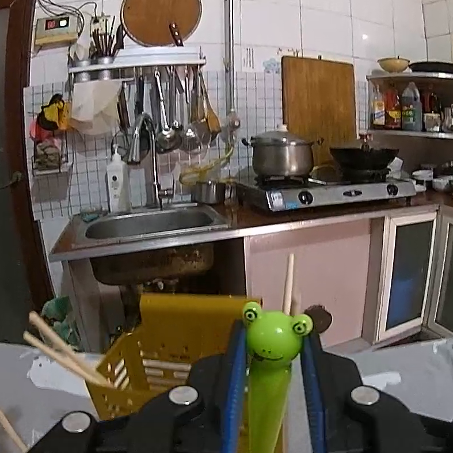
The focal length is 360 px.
What's the camera's distance to the pot seen at (278, 152)? -> 51.0 inches
Say the depth of the yellow basket seen at (182, 329). -> 11.3 inches
Please work out how wide the pot seen at (278, 152) is. -> 8.9 inches
